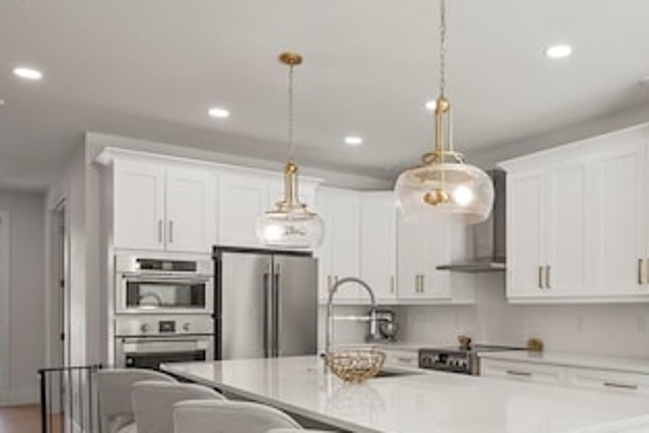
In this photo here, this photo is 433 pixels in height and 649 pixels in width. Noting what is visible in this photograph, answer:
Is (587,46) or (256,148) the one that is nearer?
(587,46)

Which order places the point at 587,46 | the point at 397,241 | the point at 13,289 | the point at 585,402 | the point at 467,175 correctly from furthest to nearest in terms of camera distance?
the point at 13,289
the point at 397,241
the point at 587,46
the point at 467,175
the point at 585,402

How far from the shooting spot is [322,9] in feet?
10.4

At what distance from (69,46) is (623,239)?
3.42 m

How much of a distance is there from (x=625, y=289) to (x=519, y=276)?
992mm

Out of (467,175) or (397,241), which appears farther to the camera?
(397,241)

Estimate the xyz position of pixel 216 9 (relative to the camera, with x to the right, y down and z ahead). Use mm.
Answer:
(-462, -945, 3259)

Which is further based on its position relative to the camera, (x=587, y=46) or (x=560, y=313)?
(x=560, y=313)

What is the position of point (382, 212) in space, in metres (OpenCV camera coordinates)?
(0.61, -0.03, 6.35)

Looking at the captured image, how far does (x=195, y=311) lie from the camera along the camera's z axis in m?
5.32

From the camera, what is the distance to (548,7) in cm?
294

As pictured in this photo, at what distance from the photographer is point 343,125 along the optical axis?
512cm

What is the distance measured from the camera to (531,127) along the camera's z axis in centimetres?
490

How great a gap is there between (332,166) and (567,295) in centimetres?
310

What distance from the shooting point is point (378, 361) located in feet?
9.33

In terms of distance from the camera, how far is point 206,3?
3208 mm

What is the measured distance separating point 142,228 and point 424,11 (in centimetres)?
297

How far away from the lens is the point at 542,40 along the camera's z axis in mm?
3302

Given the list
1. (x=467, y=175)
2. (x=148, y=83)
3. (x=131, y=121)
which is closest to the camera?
(x=467, y=175)

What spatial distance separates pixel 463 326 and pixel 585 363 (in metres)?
2.10

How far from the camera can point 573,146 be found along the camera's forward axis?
4.27m

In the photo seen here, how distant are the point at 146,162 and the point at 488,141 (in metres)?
2.75

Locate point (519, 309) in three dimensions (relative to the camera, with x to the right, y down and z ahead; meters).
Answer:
(1.68, 0.80, 5.18)
